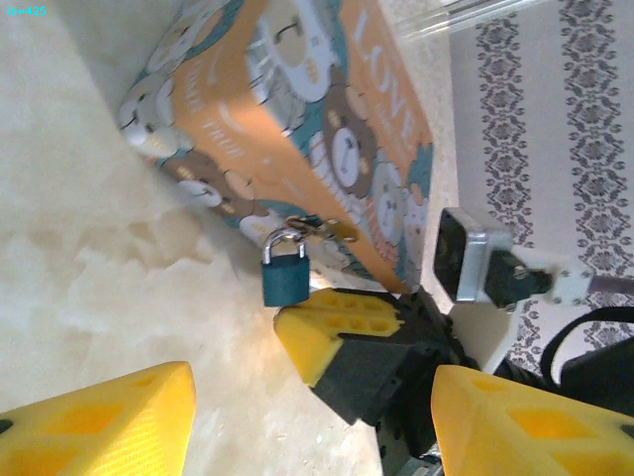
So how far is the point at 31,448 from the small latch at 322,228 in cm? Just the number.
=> 13.8
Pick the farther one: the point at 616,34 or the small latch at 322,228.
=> point at 616,34
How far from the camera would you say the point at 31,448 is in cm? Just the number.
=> 5.8
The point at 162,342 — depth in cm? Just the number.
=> 16.9
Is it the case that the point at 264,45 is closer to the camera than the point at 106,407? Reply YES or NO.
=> NO
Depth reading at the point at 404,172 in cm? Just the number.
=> 22.7
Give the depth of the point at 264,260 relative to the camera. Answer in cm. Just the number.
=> 19.3
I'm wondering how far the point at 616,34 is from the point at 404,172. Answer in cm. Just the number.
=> 65.0
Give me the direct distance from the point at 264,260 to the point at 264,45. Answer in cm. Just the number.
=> 10.1
